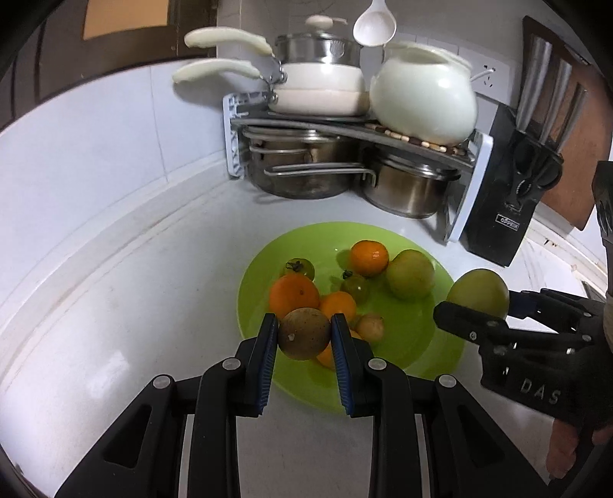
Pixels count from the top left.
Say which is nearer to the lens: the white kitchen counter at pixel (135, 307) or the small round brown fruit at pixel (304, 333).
the small round brown fruit
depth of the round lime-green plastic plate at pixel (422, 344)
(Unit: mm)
Approximately 178 mm.
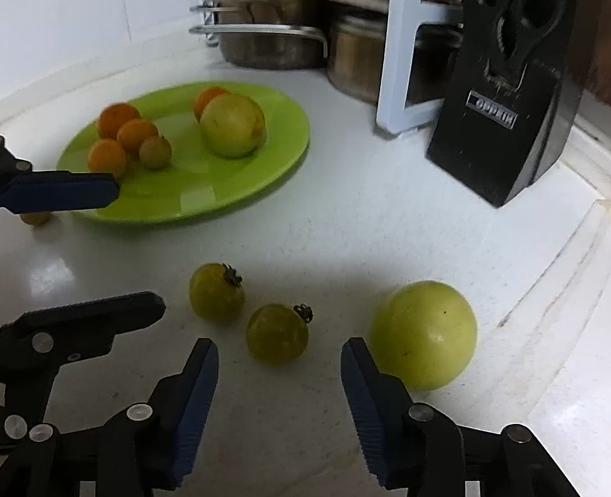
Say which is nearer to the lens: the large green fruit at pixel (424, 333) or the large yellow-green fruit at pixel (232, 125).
the large green fruit
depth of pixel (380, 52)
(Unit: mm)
Approximately 301 mm.
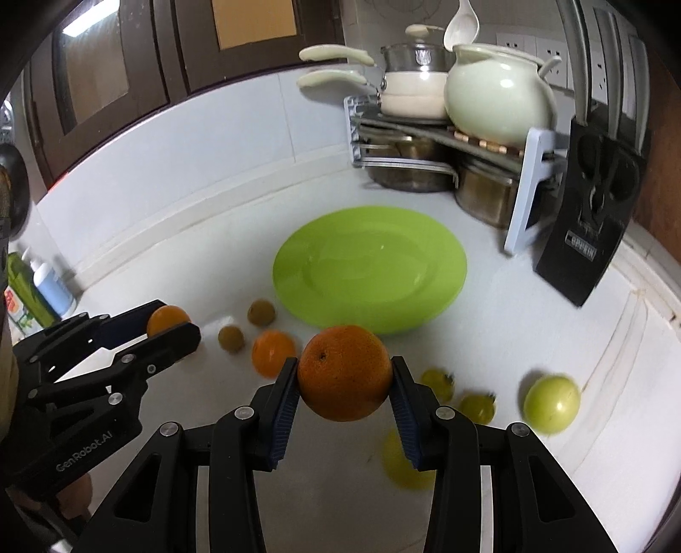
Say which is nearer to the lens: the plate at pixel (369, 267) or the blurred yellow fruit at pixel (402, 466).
the blurred yellow fruit
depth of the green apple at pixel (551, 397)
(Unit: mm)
Approximately 132 mm.
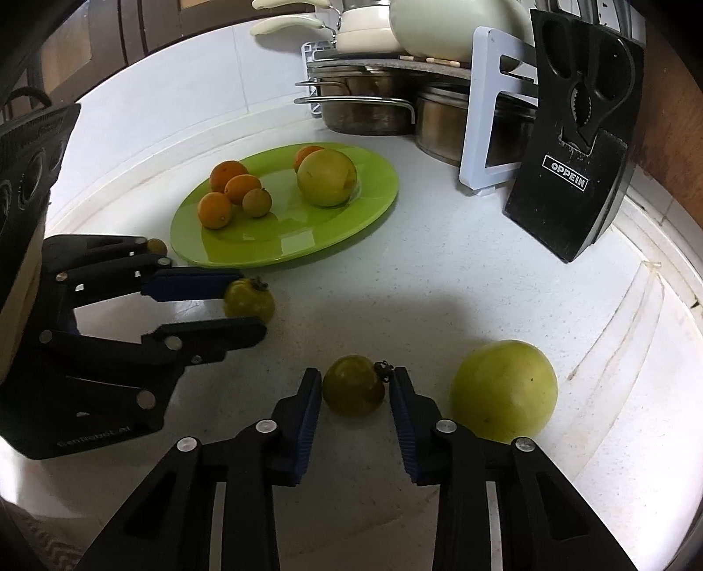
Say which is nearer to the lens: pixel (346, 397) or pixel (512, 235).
pixel (346, 397)
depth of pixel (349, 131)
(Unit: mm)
Approximately 360 mm.
